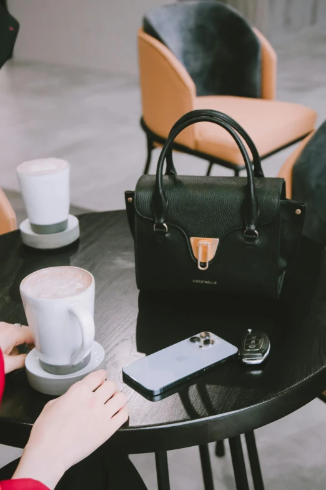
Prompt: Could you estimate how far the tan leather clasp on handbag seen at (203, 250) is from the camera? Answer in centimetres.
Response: approx. 128.9cm

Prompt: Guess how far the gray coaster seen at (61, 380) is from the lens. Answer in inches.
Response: approx. 42.8in

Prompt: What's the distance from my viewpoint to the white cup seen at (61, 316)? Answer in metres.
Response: approx. 1.056m

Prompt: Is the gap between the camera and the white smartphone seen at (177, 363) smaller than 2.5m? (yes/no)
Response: yes

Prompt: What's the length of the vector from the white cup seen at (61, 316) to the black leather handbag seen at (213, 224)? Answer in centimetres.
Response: approx. 30.9cm

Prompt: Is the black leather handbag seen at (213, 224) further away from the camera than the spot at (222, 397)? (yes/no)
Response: yes

